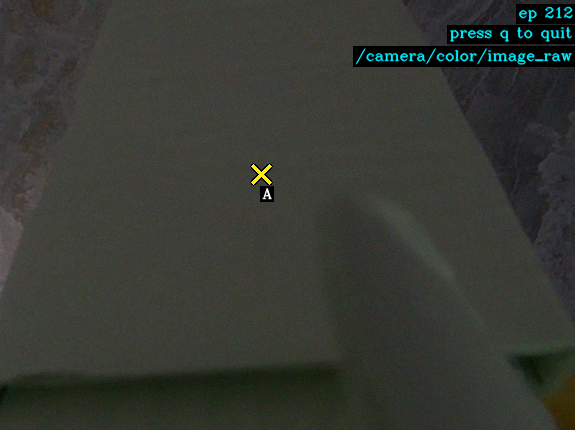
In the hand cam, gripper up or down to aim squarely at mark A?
To point right at mark A, the image-frame shift for the gripper is up.
